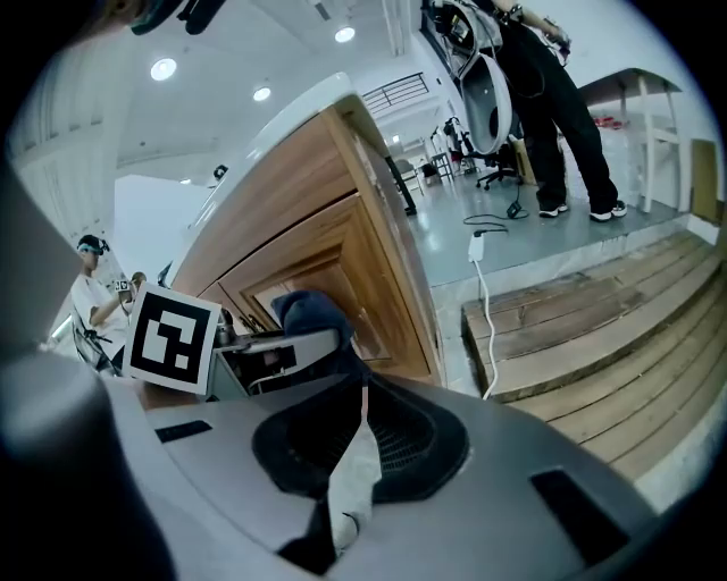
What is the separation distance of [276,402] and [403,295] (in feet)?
0.477

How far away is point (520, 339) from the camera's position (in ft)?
1.232

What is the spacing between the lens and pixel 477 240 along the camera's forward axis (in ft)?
2.179

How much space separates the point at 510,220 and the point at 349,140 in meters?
1.031

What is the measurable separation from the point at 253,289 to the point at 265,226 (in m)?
0.110

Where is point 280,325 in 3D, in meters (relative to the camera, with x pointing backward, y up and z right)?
(-0.269, -0.058, -0.143)

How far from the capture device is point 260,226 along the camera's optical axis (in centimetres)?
16.6

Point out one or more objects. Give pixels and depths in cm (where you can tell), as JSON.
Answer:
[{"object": "cloth", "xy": [303, 313], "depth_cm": 17.5}, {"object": "person", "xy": [556, 102]}]

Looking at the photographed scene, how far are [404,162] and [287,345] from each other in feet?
12.059

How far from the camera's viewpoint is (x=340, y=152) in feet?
0.372

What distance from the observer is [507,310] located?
47.0 centimetres

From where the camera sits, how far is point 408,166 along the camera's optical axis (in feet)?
9.116

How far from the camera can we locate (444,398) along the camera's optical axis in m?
0.069

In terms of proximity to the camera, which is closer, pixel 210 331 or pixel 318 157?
pixel 210 331

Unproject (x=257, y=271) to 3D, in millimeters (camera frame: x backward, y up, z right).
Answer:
(-204, 25, -142)

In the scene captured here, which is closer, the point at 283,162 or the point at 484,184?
the point at 283,162

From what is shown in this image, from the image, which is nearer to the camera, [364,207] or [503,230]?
[364,207]

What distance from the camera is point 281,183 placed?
5.36 inches
